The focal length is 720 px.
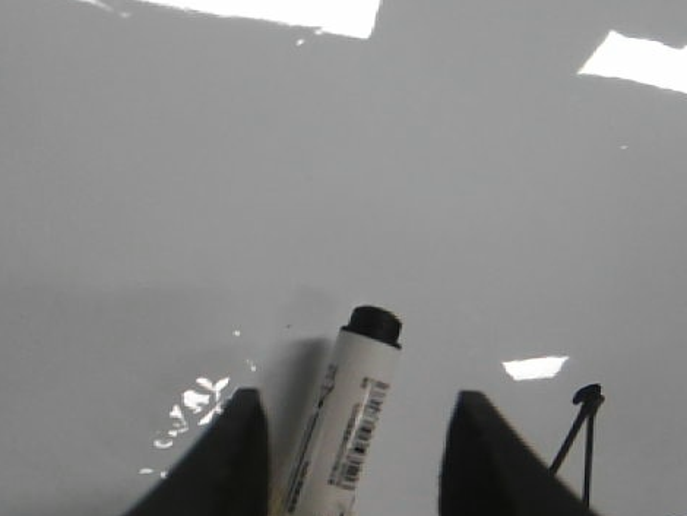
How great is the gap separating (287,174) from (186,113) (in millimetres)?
30

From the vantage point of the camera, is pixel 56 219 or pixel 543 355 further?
pixel 543 355

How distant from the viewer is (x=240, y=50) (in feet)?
0.593

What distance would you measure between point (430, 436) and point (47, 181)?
0.125 metres

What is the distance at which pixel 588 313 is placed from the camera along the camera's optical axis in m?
0.244

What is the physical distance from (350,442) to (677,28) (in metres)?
0.202

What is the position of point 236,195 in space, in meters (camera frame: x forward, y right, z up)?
(0.181, -0.027, 0.016)

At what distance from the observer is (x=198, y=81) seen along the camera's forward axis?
176 mm

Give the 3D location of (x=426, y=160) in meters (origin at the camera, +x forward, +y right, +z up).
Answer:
(0.209, 0.024, 0.029)

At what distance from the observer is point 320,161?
0.632 ft

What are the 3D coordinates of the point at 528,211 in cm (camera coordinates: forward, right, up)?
(23.0, 5.9, 1.5)

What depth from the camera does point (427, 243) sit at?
0.690ft

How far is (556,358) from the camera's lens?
0.776ft

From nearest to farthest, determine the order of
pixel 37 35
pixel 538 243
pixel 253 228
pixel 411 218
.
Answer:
pixel 37 35 → pixel 253 228 → pixel 411 218 → pixel 538 243

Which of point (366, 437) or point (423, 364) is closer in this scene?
point (366, 437)

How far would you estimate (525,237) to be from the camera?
22.9 centimetres

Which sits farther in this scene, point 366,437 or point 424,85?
point 424,85

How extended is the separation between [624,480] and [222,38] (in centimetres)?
19.7

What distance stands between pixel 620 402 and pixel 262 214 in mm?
148

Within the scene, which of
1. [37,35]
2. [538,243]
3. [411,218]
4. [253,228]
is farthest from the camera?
[538,243]

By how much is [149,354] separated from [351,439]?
0.171 feet

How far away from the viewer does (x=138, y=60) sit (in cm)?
16.9

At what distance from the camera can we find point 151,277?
0.172 metres
